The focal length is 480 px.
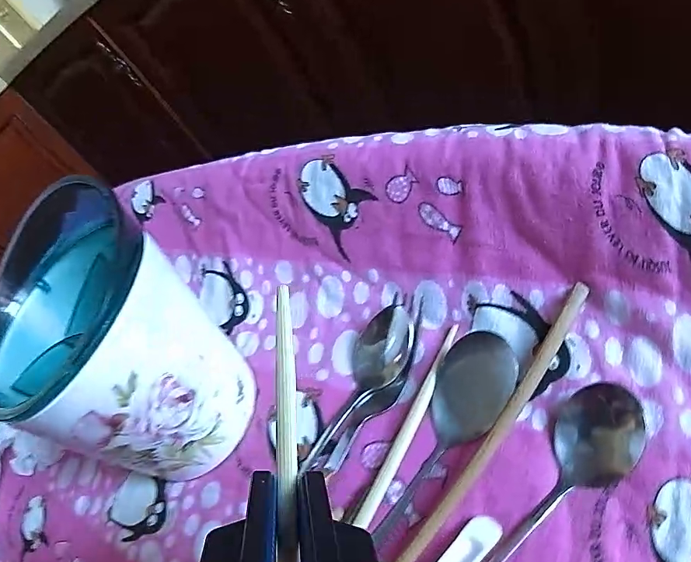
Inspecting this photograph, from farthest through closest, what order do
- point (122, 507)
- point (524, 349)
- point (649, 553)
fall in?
point (122, 507) → point (524, 349) → point (649, 553)

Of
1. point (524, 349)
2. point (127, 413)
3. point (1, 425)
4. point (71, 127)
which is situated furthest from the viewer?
point (71, 127)

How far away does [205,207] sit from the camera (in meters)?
0.336

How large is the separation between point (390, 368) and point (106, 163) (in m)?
1.231

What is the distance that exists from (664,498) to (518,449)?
68mm

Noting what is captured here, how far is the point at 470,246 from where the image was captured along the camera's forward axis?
235 mm

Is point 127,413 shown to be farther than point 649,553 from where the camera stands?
Yes

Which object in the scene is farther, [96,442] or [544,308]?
[544,308]

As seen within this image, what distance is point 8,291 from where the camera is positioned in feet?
0.735

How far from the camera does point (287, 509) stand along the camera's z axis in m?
0.107

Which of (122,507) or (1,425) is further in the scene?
(1,425)

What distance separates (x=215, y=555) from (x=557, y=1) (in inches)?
31.77

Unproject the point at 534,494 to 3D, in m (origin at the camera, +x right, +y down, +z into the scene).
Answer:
(0.078, 0.081, 0.168)

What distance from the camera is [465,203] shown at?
0.767 feet

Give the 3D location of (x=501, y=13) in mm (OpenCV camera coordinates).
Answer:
(259, -434, 655)

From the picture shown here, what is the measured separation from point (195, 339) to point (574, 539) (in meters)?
0.187

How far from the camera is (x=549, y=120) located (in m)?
0.790

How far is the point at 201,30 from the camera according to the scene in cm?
81.1

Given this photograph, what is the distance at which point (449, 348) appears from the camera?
0.227 m

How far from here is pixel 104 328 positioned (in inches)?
6.59

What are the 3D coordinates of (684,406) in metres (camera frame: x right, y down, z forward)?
(0.144, 0.043, 0.159)

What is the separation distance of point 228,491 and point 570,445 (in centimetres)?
17.0

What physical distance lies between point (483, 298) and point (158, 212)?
0.873ft
